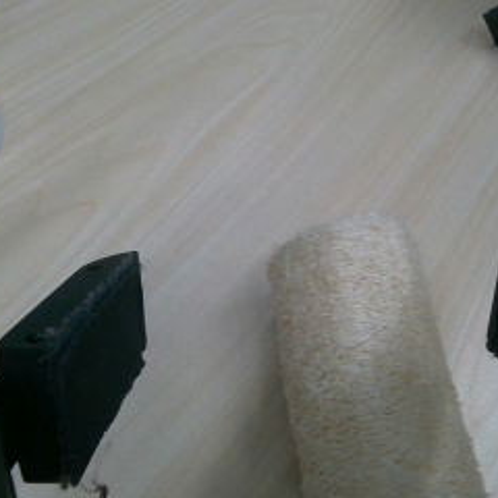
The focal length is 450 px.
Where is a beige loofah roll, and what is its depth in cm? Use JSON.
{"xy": [380, 434], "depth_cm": 10.7}
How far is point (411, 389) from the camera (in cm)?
11.2
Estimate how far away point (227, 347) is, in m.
0.161
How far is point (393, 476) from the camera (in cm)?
10.4
